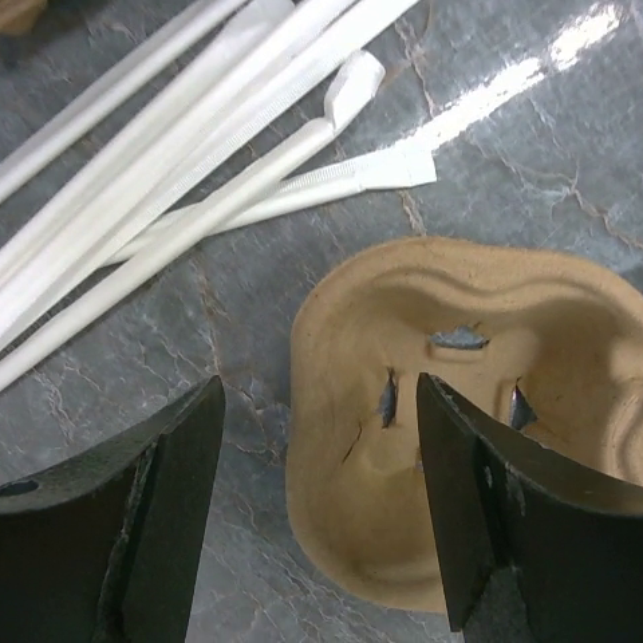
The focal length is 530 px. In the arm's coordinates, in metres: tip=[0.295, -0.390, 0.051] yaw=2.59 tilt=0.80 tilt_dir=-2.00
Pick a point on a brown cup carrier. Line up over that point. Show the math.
Brown cup carrier: at (545, 342)
Going straight down, the gripper lands at: (319, 389)
Gap right in the image ≈ 0.070 m
Gap up in the image ≈ 0.010 m
Image right, in the arm's axes = (cos(yaw), sin(yaw)) = (cos(2.59), sin(2.59)) = (-0.852, 0.524)
Image up, in the arm's axes = (-sin(yaw), cos(yaw)) = (-0.524, -0.852)
Move = gap right * image right + gap up * image up = 0.070 * (-0.852, 0.524) + 0.010 * (-0.524, -0.852) = (-0.065, 0.028) m
Target = tip + move = (0.295, -0.390) + (-0.065, 0.028) = (0.230, -0.362) m
Distance to move = sqrt((-0.065)^2 + 0.028^2) = 0.071 m
Lined up before the move (within 0.02 m)? 0.071 >= 0.02, so no
